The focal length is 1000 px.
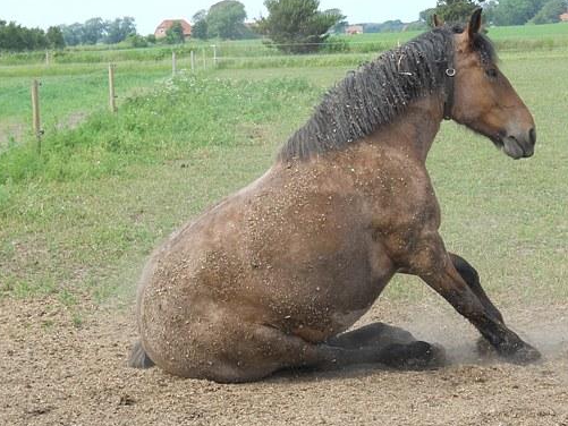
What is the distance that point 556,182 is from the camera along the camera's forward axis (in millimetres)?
13338

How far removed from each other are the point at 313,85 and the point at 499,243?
18.9 meters

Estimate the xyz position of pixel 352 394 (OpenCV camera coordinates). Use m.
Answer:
(0.39, 1.04, 5.69)

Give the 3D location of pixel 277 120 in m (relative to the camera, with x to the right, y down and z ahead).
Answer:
(-0.15, -2.10, 22.89)

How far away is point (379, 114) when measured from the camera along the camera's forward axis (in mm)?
6145

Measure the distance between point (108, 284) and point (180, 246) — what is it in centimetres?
300

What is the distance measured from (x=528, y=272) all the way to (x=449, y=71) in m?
3.05

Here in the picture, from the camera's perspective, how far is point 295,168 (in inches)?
241

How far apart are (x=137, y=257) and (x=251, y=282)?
14.2 ft

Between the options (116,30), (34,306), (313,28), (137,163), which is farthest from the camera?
(116,30)

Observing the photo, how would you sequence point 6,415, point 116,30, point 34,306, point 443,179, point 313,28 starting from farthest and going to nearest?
point 116,30 > point 313,28 > point 443,179 > point 34,306 > point 6,415

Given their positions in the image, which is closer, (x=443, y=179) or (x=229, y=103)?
(x=443, y=179)

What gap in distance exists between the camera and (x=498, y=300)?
798 centimetres

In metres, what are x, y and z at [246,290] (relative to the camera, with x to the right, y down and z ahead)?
(-0.22, 0.46, 5.90)

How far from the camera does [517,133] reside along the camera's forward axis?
6.27 meters

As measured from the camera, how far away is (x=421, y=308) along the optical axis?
792 cm

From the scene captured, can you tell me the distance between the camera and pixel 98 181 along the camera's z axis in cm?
1475

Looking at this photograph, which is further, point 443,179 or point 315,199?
point 443,179

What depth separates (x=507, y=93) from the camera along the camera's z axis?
631 centimetres

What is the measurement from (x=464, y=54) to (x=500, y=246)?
3.81 metres

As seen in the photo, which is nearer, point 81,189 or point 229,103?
point 81,189

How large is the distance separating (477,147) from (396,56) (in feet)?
36.2

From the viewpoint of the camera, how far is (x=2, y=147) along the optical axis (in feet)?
58.3
